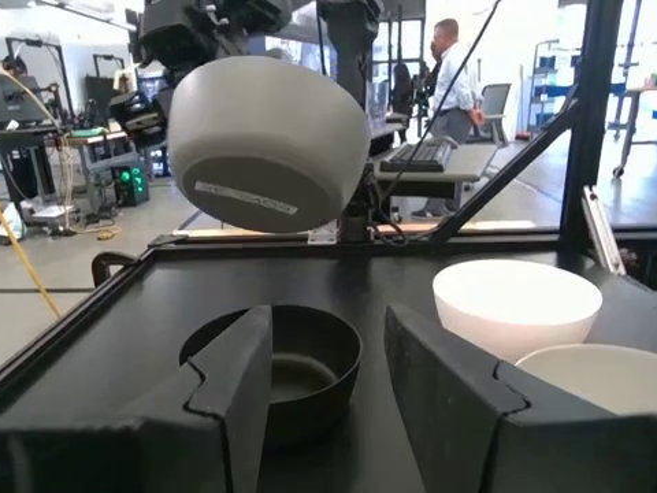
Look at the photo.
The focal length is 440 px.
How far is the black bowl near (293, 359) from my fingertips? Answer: About 14.4 inches
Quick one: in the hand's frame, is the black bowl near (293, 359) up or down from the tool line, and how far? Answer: 8.2 inches down
